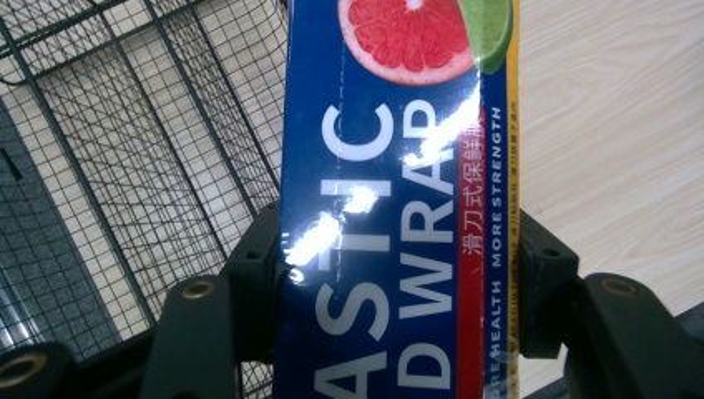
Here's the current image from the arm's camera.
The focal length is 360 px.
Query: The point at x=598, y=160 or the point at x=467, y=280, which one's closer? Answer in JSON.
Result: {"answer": "point at x=467, y=280"}
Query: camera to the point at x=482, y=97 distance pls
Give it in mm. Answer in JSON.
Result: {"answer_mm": 75}
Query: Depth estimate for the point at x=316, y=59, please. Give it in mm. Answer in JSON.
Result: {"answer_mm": 77}
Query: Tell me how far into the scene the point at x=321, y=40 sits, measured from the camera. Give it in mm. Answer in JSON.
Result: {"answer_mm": 77}
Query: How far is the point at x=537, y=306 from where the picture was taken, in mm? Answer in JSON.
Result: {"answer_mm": 73}
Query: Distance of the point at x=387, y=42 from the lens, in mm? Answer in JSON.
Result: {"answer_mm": 76}
